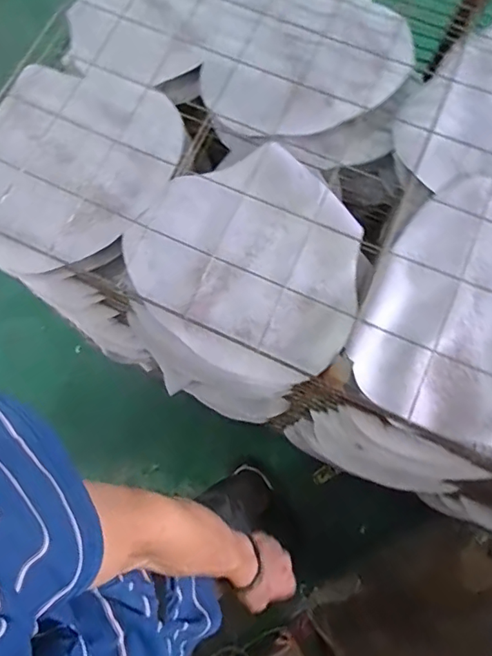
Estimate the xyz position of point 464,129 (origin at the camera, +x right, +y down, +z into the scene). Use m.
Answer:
(0.311, -0.285, 0.675)

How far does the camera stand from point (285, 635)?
1228 millimetres

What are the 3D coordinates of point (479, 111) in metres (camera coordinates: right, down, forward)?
(0.336, -0.315, 0.680)

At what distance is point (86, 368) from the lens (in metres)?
1.51

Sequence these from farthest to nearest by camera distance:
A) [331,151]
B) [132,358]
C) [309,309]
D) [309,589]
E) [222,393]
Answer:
1. [309,589]
2. [132,358]
3. [222,393]
4. [331,151]
5. [309,309]

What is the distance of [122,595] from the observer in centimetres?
42.7

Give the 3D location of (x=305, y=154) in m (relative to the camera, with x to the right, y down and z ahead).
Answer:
(0.089, -0.263, 0.706)

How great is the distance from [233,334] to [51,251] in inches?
10.48

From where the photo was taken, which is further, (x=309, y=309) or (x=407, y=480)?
(x=407, y=480)

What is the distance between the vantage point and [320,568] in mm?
1368

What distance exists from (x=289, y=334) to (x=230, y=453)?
841 millimetres

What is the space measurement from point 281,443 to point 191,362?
0.65 meters

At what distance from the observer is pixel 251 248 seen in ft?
2.16

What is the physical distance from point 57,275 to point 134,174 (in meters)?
0.18

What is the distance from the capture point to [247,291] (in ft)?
2.10

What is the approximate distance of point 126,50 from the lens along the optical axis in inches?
26.94

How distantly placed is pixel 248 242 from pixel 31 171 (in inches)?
12.64

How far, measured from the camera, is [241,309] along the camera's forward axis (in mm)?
641

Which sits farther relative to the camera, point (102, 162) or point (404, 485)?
point (404, 485)

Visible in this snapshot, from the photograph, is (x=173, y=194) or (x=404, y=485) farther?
(x=404, y=485)

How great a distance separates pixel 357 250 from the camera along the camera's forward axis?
25.11 inches

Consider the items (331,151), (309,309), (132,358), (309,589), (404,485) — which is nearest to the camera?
(309,309)

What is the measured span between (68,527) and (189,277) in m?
0.39
